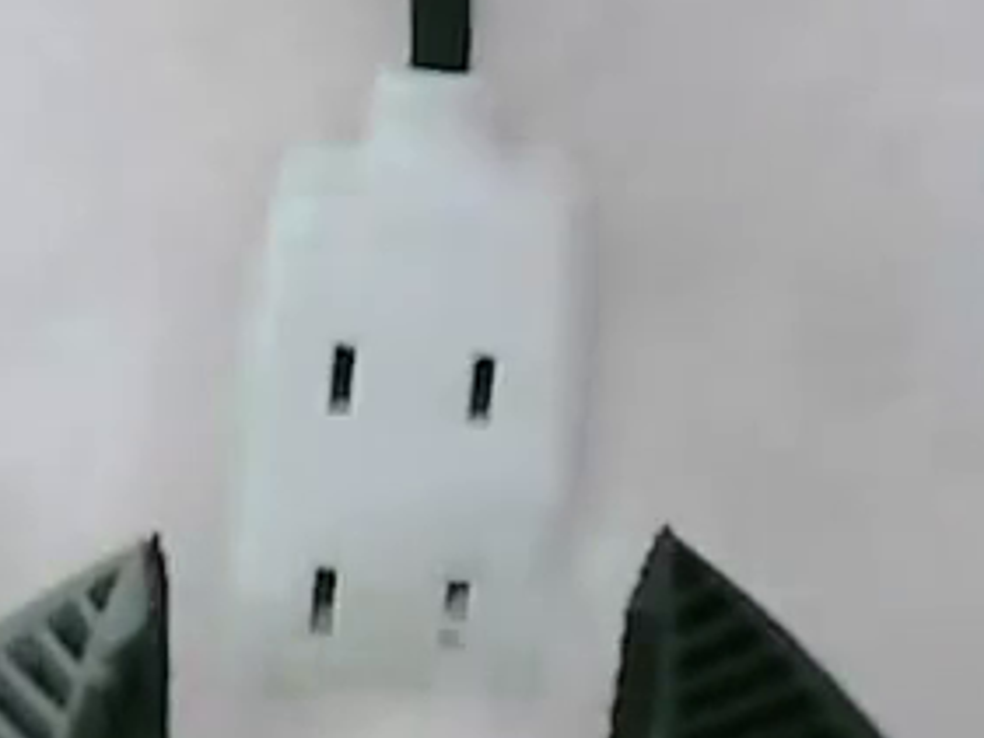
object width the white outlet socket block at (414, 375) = 3.3 centimetres
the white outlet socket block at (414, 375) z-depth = 15.7 centimetres
